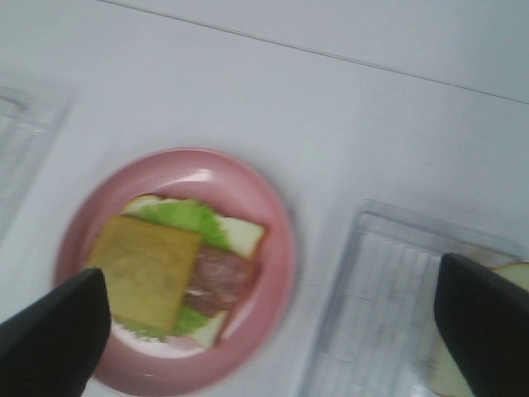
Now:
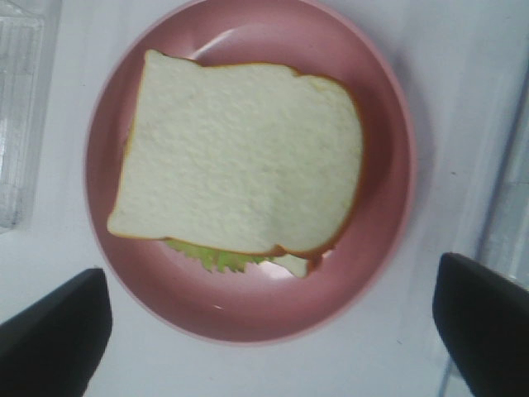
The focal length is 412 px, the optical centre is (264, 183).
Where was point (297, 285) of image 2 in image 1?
[205, 356]
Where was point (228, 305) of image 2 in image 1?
[148, 368]
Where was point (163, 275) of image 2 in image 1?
hidden
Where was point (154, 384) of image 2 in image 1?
out of view
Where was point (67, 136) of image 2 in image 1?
[39, 218]
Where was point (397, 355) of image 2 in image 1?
out of view
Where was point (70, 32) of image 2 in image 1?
[65, 143]
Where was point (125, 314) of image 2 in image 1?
hidden
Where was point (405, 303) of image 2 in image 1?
[276, 376]
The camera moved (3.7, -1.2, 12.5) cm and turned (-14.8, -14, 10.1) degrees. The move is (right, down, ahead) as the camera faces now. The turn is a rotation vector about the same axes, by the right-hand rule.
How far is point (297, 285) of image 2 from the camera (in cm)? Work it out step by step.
In image 1: (205, 356)
Lens distortion: small
Corrected for the turn = (205, 356) rotated by (14.8, 14, -10.1) degrees = (327, 239)
Disparity in y = 239 - 285 = -46 px
Pixels from centre = 239 - 183 = 56 px
Depth = (focal length * move down - pixels from centre * move ahead) / disparity = (412 * (-1.2) - 56 * 12.5) / (-46) = (-494.4 - 700) / (-46) = -1194.4 / (-46) = 26.0 cm
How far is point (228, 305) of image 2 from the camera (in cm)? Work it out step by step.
In image 1: (148, 368)
Lens distortion: small
Corrected for the turn = (148, 368) rotated by (14.8, 14, -10.1) degrees = (278, 255)
Disparity in x = 278 - 228 = 50 px
Pixels from centre = 278 - 264 = 14 px
Depth = (focal length * move right - pixels from centre * move ahead) / disparity = (412 * 3.7 - 14 * 12.5) / 50 = (1524.4 - 175) / 50 = 1349.4 / 50 = 27.0 cm
